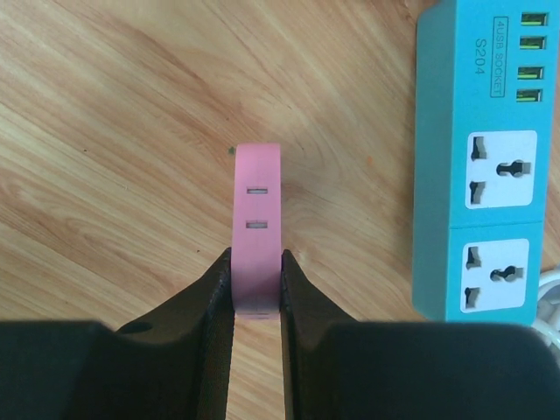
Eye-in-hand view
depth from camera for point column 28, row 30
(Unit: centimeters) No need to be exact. 15 cm
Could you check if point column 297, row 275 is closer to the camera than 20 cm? yes
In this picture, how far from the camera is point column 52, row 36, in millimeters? 151 mm
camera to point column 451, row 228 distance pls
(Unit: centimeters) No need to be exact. 17 cm
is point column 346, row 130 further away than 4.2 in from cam yes
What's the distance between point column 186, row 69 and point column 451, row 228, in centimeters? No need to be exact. 14 cm
